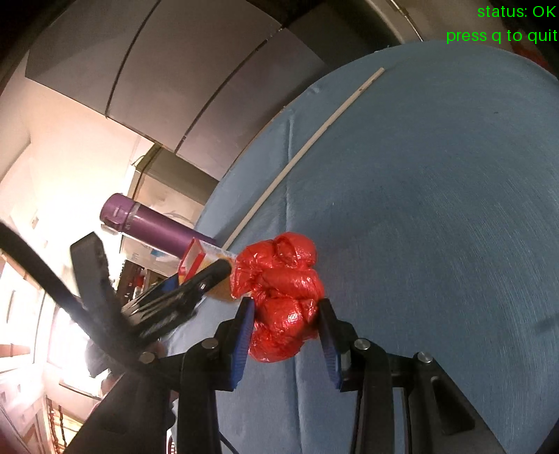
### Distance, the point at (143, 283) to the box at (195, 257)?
approx. 350.0 centimeters

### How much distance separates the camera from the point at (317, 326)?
approx. 11.0 centimeters

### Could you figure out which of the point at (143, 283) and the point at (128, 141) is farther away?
the point at (143, 283)

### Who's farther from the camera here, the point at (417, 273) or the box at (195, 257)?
the box at (195, 257)

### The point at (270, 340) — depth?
approx. 10.7 centimeters

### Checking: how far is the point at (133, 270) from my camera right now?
approx. 201.0 centimeters

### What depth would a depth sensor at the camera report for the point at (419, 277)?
approx. 11.6 centimeters

